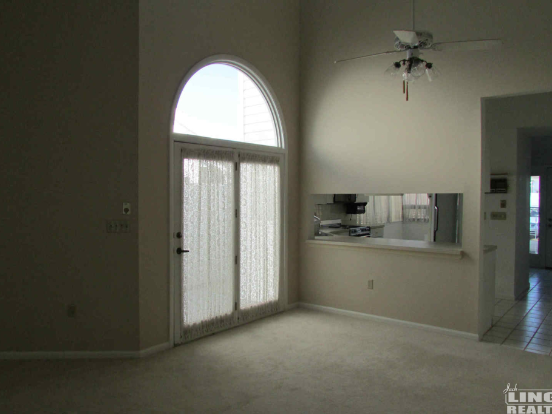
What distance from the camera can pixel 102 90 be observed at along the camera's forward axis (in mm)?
3863

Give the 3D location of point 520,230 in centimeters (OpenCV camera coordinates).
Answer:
(382, 37, 688)

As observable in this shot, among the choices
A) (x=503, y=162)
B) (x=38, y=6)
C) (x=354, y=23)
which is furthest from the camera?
(x=503, y=162)

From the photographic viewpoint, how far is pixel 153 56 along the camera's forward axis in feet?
13.1

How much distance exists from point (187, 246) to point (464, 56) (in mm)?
3487

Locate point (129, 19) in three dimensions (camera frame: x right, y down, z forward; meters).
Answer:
(-1.32, -1.69, 3.87)

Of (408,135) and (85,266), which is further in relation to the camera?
(408,135)

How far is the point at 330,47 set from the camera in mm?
5558

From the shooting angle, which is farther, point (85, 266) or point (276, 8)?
point (276, 8)

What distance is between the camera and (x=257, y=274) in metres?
5.17

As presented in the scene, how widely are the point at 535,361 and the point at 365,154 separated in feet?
8.94

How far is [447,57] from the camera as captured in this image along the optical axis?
4.71 meters

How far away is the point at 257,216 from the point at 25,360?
8.95ft

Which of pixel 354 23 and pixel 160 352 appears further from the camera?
pixel 354 23

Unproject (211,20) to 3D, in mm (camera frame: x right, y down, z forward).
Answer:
(-687, -1972, 4562)

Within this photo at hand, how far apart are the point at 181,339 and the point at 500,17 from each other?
4.51 metres

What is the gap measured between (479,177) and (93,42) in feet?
13.0

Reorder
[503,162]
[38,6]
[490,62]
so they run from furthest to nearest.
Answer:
[503,162], [490,62], [38,6]

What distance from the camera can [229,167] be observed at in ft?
15.5

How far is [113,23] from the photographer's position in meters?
3.87

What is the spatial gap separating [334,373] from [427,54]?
3479 mm

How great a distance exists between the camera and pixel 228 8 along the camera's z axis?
478 cm

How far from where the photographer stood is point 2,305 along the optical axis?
12.5ft
